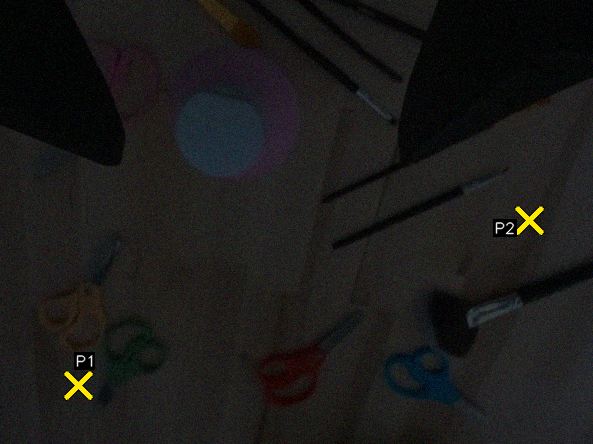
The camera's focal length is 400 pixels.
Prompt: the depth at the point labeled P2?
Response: The depth is 30.7 cm.

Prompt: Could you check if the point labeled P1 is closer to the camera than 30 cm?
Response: No.

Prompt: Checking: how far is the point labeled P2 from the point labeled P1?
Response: 42.2 cm

